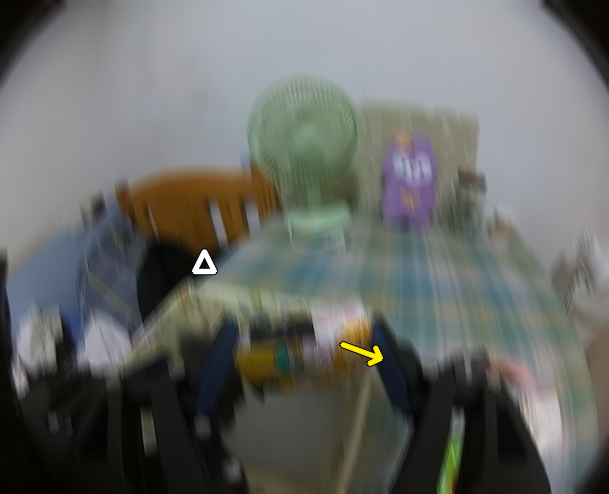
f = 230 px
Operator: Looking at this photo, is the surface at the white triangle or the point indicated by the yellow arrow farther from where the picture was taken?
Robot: surface at the white triangle
